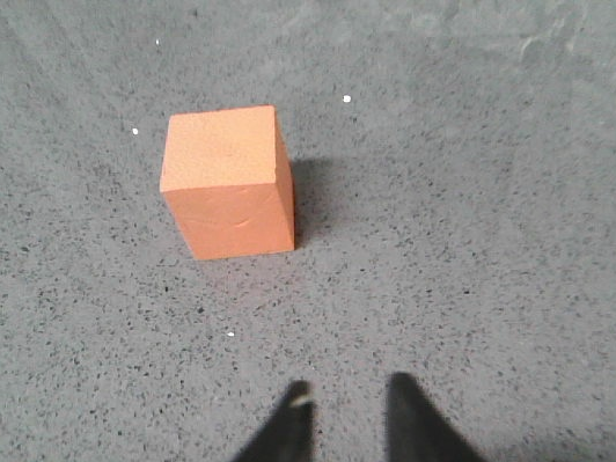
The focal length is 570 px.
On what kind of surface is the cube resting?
The cube is resting on a dark grey, speckled surface.

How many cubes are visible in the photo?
One cube.

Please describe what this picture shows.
The picture shows an orange cube on a grey speckled surface, with two blurry dark tips, apparently those of a gripper, at the bottom edge.

gap between jaw tips and the orange cube located at (226,178)? Measure in cm.
20.3

